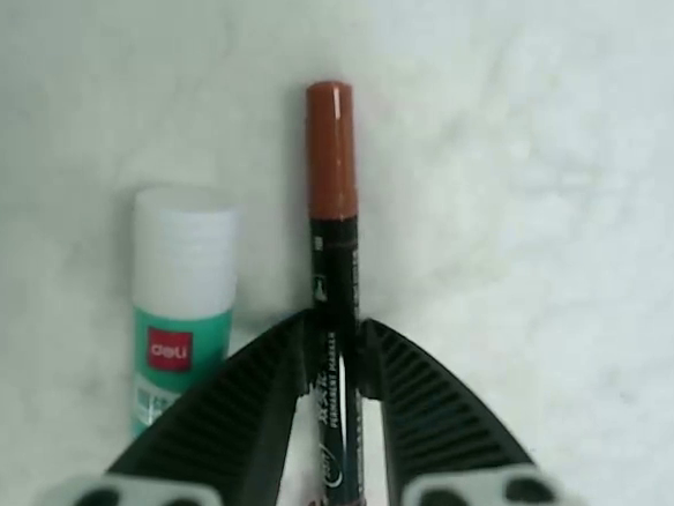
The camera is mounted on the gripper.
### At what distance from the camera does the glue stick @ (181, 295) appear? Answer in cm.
11.3cm

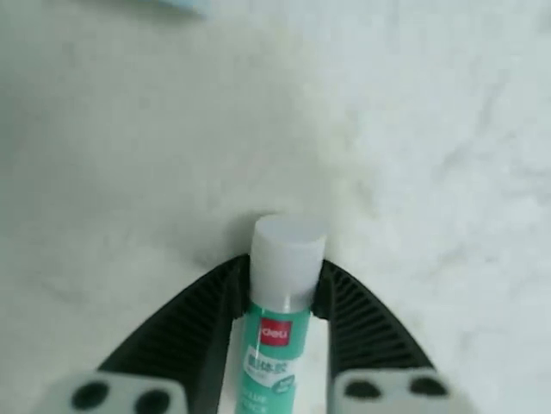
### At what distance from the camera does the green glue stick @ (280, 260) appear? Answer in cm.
11.0cm

